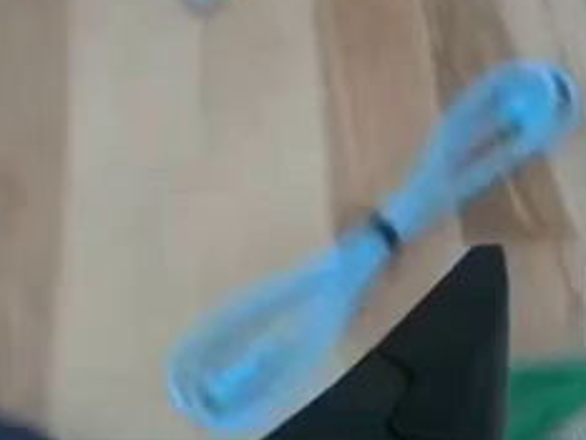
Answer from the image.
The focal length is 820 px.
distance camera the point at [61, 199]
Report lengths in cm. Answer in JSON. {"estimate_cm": 30.1}
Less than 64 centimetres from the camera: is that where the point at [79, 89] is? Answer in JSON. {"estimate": true}
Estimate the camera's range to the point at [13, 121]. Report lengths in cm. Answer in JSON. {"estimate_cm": 31.5}
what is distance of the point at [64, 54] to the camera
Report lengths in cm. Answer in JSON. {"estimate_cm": 32.5}
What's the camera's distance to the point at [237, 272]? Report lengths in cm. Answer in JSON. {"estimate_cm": 28.4}
